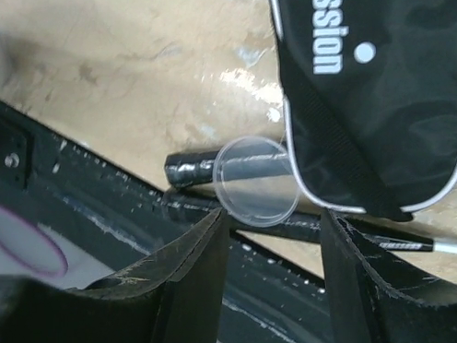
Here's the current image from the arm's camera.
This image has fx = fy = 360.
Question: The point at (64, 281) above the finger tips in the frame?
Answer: No.

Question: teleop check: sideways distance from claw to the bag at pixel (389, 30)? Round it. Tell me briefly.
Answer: Looks like 6 centimetres right.

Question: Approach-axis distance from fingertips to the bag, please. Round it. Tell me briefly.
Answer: Around 11 centimetres forward.

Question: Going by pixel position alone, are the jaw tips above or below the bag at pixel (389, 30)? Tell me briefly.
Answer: The jaw tips appear below the bag at pixel (389, 30) in the picture.

